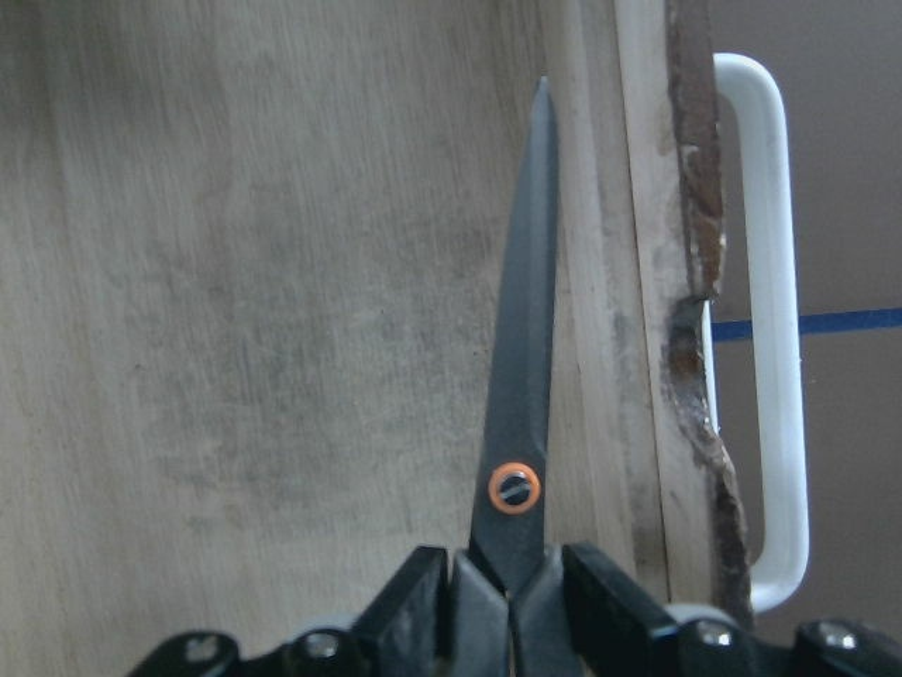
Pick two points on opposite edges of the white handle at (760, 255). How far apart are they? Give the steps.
Real size ~ 15.9 cm
Endpoints: (747, 59), (784, 598)
Size in the image = sqrt((784 - 747)**2 + (598 - 59)**2) = 540 px
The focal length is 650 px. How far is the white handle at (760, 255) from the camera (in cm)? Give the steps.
Depth = focal length * real size / size in the image = 650 * 15.9 / 540 = 19.1 cm
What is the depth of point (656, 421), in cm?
18.5
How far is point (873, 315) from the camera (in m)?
0.333
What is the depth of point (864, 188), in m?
0.324
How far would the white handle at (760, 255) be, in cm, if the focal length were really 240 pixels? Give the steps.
Depth = focal length * real size / size in the image = 240 * 15.9 / 540 = 7.1 cm
